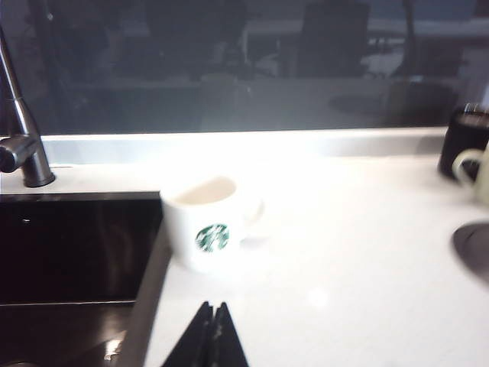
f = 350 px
far object the handle @ (471, 154) vs the mug @ (206, 219) = handle
the mug @ (206, 219) width (real) (cm) = 11
